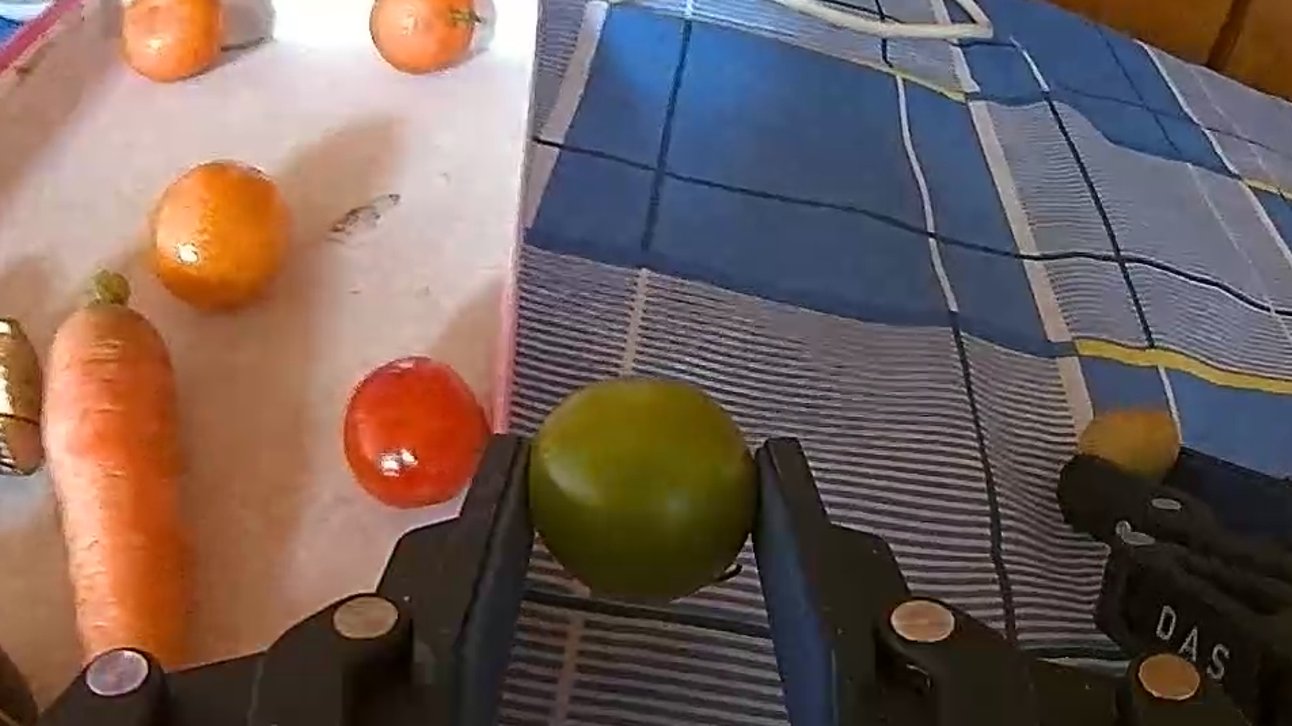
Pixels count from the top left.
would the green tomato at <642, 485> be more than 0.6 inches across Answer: Yes
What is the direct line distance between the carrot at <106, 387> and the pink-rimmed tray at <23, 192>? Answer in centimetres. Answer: 12.4
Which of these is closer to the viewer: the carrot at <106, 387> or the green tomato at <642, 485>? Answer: green tomato
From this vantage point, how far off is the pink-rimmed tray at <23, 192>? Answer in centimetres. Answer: 20.8
